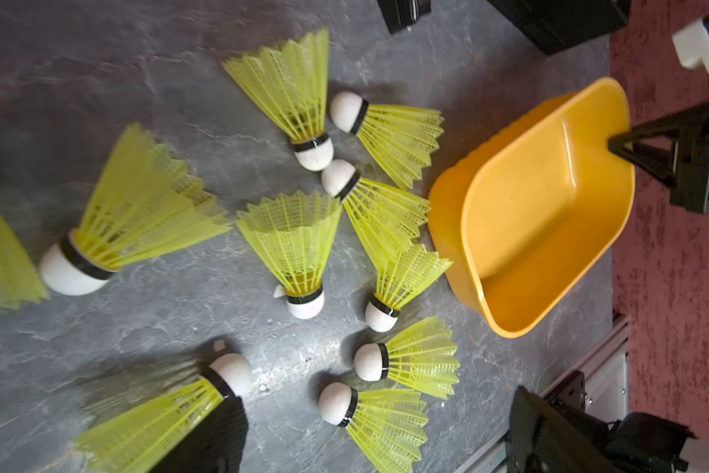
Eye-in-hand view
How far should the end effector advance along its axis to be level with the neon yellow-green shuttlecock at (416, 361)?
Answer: 4.9 in
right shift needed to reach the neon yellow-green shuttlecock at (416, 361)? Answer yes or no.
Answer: Yes
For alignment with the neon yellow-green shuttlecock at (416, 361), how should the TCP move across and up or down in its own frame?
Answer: 1.2 in to the right, 4.7 in down
